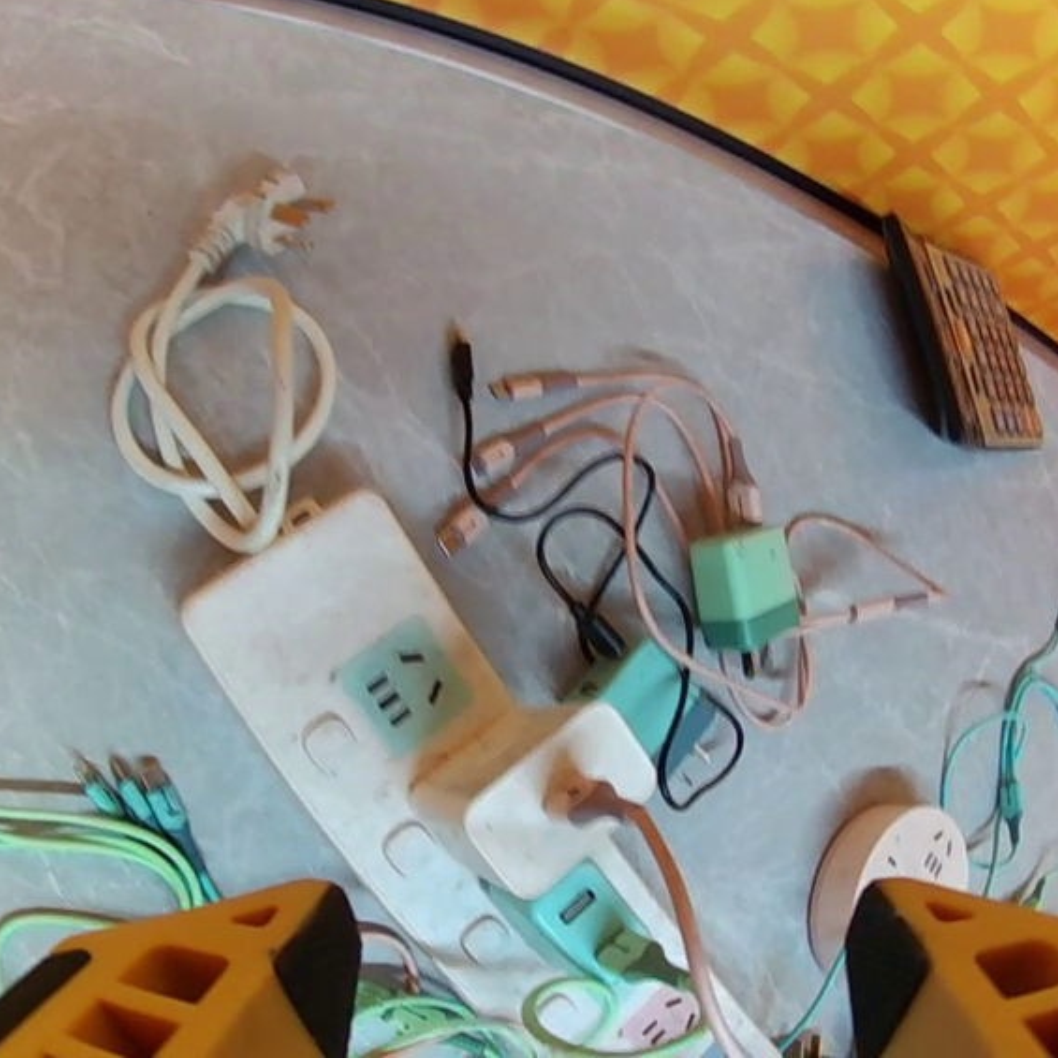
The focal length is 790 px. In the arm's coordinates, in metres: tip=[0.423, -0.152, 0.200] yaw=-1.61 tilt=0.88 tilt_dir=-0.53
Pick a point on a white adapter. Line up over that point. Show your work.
White adapter: pixel (557, 789)
Spot straight below the gripper: (337, 795)
Gap right in the picture ≈ 0.047 m
Gap up in the picture ≈ 0.007 m
Picture right, in the arm's axes = (cos(yaw), sin(yaw)) = (cos(-1.61), sin(-1.61)) = (-0.039, -0.999)
Picture up, in the arm's axes = (-sin(yaw), cos(yaw)) = (0.999, -0.039)
Move = gap right × picture right + gap up × picture up = 0.047 × (-0.039, -0.999) + 0.007 × (0.999, -0.039) = (0.005, -0.047) m
Target = tip + move = (0.423, -0.152) + (0.005, -0.047) = (0.428, -0.199) m
Distance to move = √(0.005² + (-0.047)²) = 0.047 m
Lined up already (within 0.02 m)? 0.047 ≥ 0.02, so no
